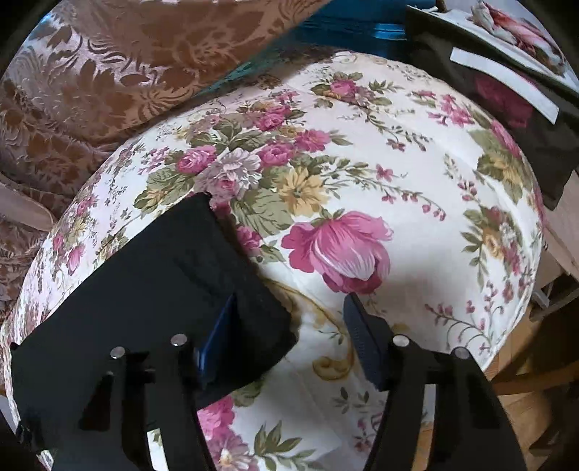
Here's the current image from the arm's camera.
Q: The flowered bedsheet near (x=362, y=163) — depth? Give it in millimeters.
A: The depth is 174 millimeters.
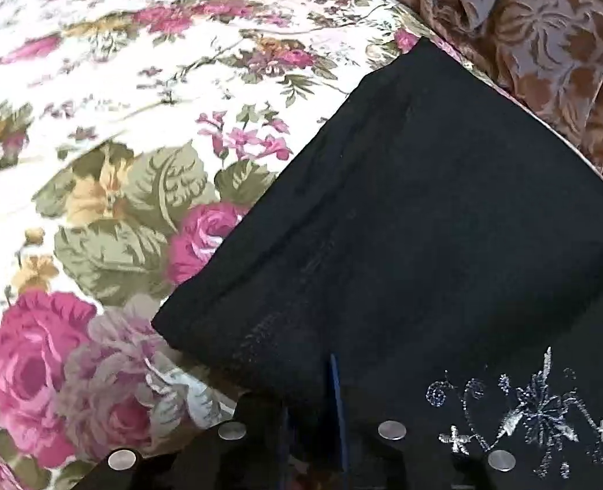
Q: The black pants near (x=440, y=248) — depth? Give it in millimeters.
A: The depth is 180 millimeters.
